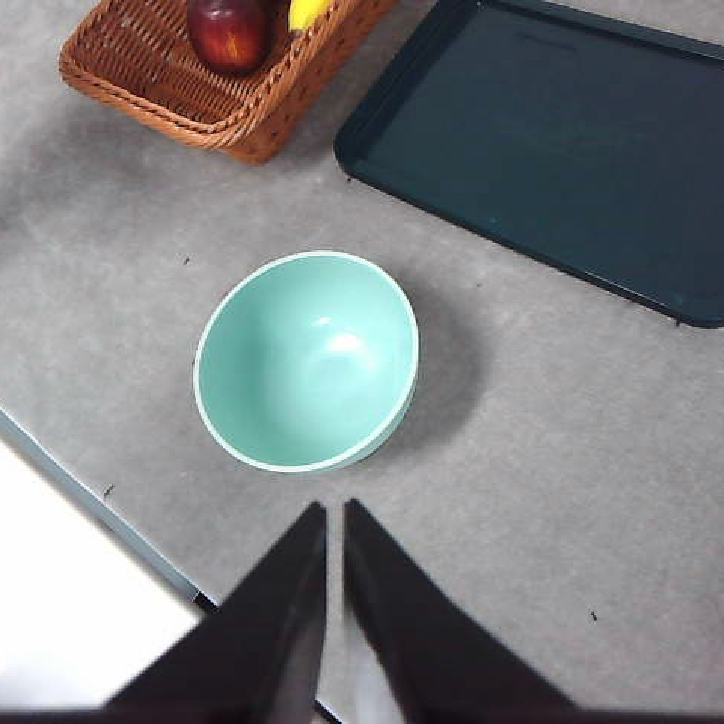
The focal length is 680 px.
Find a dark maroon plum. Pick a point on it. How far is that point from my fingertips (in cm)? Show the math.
Where the fingertips would meet: at (337, 523), depth ≈ 12.3 cm
Dark maroon plum: at (228, 32), depth ≈ 46.7 cm
Forward = object depth - fingertip depth = 46.7 - 12.3 = 34.4 cm
Right of the fingertips ≈ -7.2 cm
Down from the fingertips ≈ -25.4 cm
Distance = √(forward² + right² + down²) = √(34.4² + (-7.2)² + (-25.4)²) = 43.4 cm
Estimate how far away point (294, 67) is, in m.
0.409
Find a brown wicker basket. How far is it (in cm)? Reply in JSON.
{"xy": [162, 83], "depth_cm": 52.5}
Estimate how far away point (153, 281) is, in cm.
46.3
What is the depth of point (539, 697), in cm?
6.7
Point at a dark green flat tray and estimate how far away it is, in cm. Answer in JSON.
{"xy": [576, 153], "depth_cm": 39.6}
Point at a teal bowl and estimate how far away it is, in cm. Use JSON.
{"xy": [306, 358], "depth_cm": 40.2}
